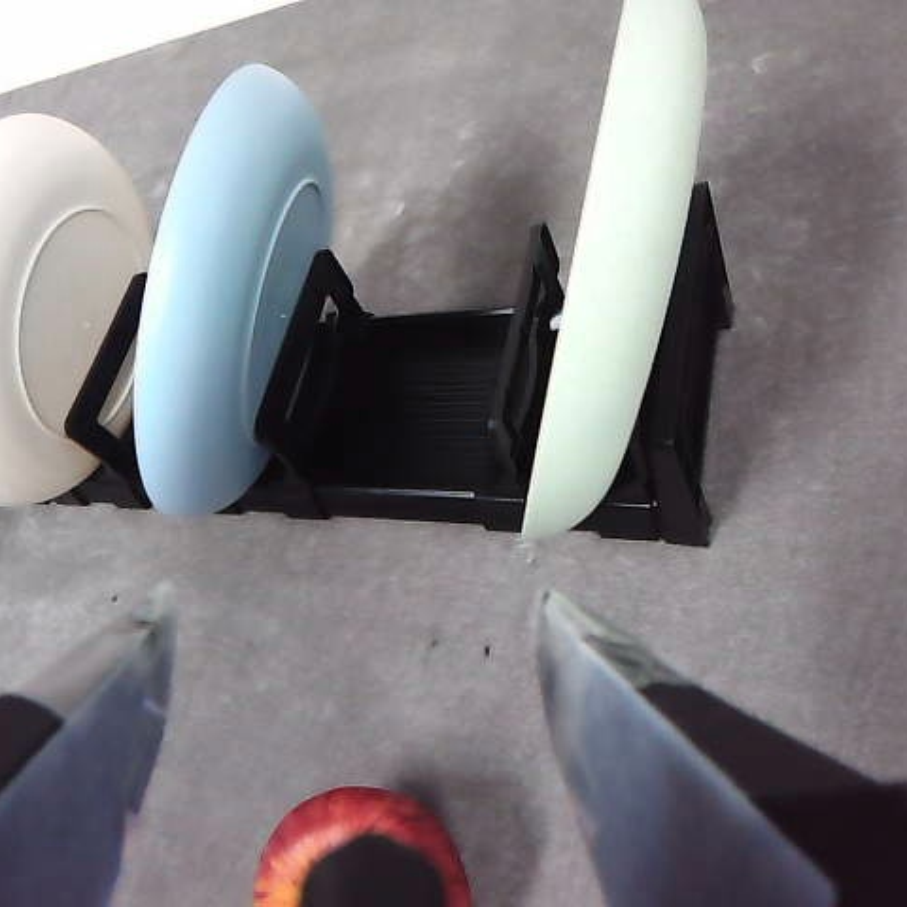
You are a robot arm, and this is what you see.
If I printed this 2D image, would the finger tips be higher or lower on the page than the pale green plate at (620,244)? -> lower
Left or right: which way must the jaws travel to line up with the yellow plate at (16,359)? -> left
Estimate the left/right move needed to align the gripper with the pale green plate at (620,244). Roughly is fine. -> right: 7 centimetres
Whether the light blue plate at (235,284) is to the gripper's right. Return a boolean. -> false
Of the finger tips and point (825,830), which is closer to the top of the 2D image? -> the finger tips
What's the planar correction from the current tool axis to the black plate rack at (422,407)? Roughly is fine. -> right: 3 centimetres, down: 6 centimetres
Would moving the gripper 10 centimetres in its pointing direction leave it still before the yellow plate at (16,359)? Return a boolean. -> true
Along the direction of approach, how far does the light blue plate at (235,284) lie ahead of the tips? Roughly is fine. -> about 19 centimetres
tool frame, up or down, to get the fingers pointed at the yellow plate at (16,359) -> down
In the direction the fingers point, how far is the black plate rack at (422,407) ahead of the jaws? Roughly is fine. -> about 29 centimetres
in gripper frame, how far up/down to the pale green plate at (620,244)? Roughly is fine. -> up: 4 centimetres
